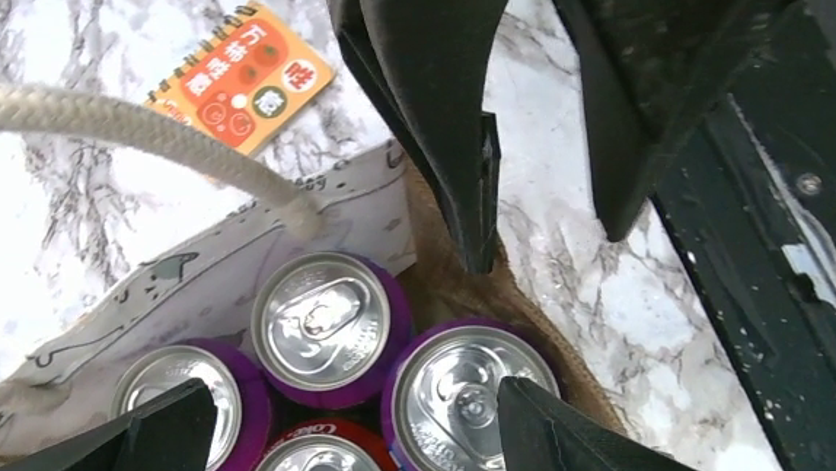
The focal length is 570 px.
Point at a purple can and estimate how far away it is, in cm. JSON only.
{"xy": [329, 318], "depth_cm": 21.8}
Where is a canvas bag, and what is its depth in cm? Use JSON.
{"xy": [379, 206], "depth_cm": 22.6}
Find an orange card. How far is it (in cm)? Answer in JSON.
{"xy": [249, 79], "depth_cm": 36.3}
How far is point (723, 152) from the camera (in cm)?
32.6
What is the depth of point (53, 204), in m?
0.376
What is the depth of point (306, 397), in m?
0.218
